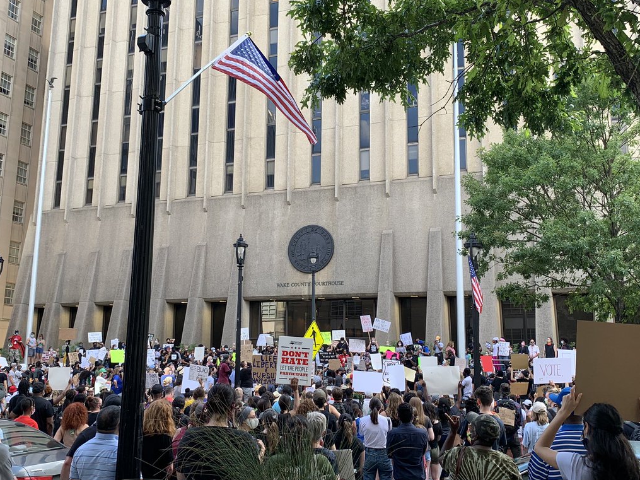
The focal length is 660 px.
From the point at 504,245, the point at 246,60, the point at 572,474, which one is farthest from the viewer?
the point at 504,245

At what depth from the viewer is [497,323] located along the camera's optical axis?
33.3 meters

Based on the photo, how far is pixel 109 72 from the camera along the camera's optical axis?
147 feet

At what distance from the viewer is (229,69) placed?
10.9m

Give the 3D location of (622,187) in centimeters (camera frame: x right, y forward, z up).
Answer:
(994, 2185, 174)

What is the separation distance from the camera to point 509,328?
35.8m

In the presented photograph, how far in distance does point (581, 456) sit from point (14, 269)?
5203 cm

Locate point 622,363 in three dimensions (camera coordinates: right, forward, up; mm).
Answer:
(1943, 4301, -794)

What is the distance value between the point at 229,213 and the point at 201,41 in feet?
39.2

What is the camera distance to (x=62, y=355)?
123 feet

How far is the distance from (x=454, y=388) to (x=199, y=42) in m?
34.4

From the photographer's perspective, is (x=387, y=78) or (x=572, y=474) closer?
(x=572, y=474)

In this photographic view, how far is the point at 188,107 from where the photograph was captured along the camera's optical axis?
42.2m

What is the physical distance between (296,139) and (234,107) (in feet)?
16.7

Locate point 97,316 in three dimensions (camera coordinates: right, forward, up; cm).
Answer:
(-1422, 4190, -491)

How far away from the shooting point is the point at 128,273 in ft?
133

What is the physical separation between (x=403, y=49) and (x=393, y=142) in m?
28.1

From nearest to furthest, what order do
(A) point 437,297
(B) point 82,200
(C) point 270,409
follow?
1. (C) point 270,409
2. (A) point 437,297
3. (B) point 82,200

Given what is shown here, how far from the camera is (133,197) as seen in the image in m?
41.8

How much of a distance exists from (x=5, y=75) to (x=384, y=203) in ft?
107

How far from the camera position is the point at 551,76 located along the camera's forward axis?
30790mm

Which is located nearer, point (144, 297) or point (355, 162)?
point (144, 297)

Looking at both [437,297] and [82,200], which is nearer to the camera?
[437,297]
